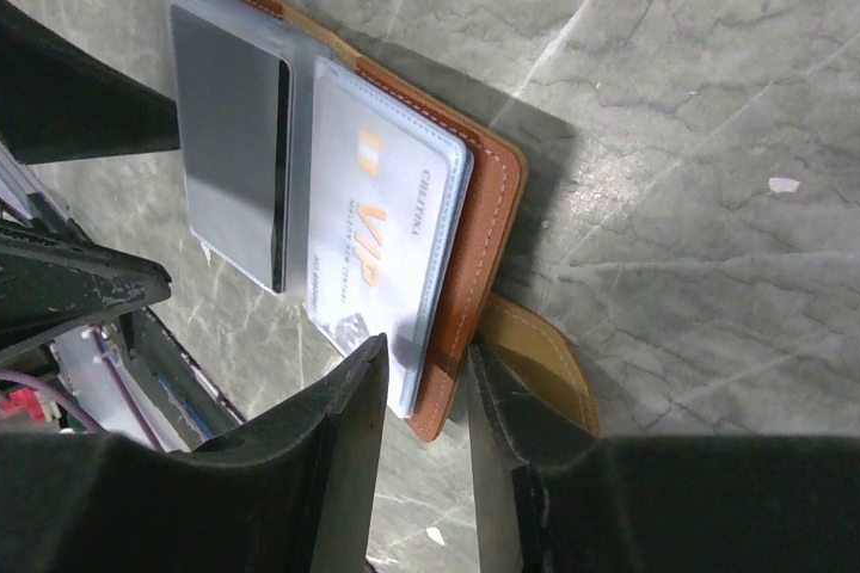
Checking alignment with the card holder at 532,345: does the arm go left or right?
Should be right.
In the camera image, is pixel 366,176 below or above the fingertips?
In the camera image, pixel 366,176 is above the fingertips.
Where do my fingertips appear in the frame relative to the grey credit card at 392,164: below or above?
In the frame, the fingertips are below the grey credit card at 392,164.
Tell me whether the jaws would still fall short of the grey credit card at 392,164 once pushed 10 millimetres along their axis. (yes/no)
Yes
